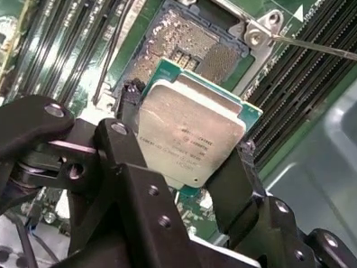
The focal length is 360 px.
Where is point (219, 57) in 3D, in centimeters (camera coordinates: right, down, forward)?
(2.1, -4.0, 19.2)

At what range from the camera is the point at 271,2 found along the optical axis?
0.601 feet

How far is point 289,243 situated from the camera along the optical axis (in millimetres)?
100

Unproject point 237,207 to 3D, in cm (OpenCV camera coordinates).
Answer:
(2.2, 2.8, 13.6)

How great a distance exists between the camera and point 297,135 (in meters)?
0.224

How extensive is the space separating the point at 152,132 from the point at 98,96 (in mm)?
62

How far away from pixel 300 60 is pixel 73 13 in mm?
121

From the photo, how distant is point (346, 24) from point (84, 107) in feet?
0.479

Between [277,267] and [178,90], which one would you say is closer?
[277,267]

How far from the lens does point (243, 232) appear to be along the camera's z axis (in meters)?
0.125

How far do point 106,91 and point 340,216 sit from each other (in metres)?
0.136

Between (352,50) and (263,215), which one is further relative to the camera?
(352,50)

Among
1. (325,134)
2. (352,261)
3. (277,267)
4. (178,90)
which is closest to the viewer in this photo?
(277,267)

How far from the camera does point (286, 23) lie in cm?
18.9

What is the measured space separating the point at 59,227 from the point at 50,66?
119mm

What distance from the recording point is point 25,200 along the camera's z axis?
3.99 inches

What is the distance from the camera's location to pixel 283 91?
0.204 meters

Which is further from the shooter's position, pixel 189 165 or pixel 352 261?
pixel 189 165

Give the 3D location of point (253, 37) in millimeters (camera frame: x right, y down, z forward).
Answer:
(37, -49, 186)

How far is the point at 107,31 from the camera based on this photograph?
0.180m

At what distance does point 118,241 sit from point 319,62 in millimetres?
165

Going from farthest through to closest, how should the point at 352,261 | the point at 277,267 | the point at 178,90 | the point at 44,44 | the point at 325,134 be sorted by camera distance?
the point at 325,134 > the point at 44,44 > the point at 178,90 > the point at 352,261 > the point at 277,267

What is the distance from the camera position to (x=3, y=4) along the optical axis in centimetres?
17.0
